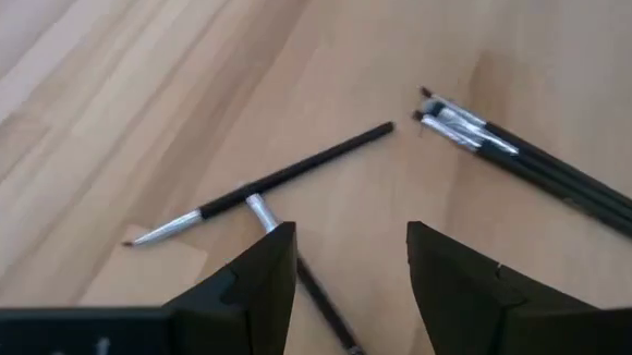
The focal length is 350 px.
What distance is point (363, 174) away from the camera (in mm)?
173

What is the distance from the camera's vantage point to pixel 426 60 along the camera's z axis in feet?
0.672

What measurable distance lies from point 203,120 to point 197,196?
44 millimetres

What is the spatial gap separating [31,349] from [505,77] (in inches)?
8.87

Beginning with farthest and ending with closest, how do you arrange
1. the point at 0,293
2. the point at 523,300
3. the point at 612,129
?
1. the point at 612,129
2. the point at 0,293
3. the point at 523,300

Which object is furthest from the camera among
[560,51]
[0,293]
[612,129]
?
[560,51]

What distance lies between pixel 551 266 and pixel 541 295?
112mm

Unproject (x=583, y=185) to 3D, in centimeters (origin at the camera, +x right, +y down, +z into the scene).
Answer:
(12.7, 0.4, 16.4)

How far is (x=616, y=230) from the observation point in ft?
0.520

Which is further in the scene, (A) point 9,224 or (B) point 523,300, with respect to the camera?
(A) point 9,224

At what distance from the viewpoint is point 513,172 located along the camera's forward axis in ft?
0.562

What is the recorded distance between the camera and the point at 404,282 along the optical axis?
5.90 inches

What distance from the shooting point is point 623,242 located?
0.512 ft

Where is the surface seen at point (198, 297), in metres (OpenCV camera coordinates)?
(-0.021, 0.021, 0.062)

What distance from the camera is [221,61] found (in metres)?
0.206

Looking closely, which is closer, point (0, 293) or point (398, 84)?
point (0, 293)

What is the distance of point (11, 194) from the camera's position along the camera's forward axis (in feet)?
0.558

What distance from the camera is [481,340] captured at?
6.6cm

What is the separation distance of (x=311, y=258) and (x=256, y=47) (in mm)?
130

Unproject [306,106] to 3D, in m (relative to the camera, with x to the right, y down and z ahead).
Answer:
(-0.005, -0.039, 0.191)

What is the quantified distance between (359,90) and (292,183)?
0.066 metres

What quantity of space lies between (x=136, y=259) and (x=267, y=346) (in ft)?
0.357

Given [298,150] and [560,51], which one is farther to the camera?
[560,51]
